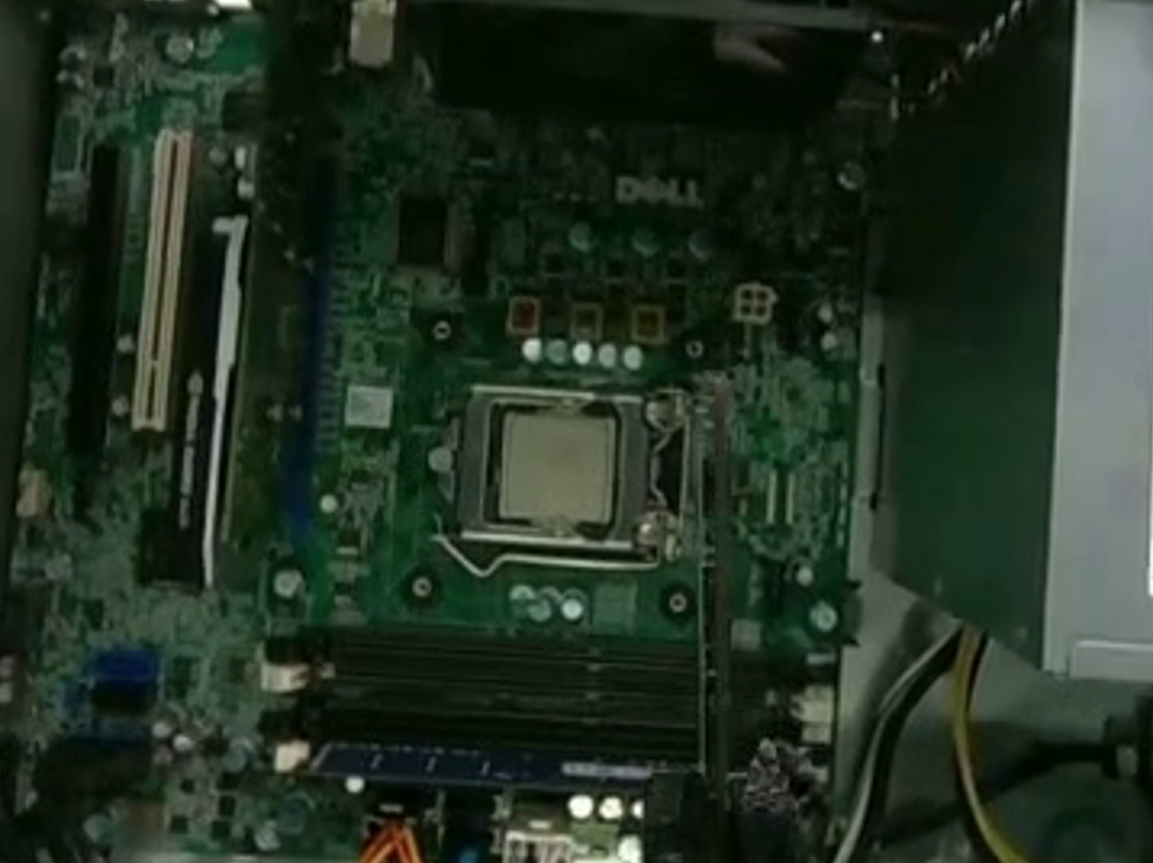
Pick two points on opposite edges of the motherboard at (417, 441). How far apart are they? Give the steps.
Real size ~ 25.0 cm
Edge pixels: (30, 398), (868, 492)
Apparent size = sqrt((868 - 30)**2 + (492 - 398)**2) = 843 px
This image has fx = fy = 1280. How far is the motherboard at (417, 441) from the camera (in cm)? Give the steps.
Depth = focal length * real size / apparent size = 1280 * 25.0 / 843 = 38.0 cm
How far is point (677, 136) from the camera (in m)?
0.39
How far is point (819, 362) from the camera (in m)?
0.38
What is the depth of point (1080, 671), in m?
0.24
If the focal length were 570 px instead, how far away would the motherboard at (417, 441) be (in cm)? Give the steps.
Depth = focal length * real size / apparent size = 570 * 25.0 / 843 = 16.9 cm
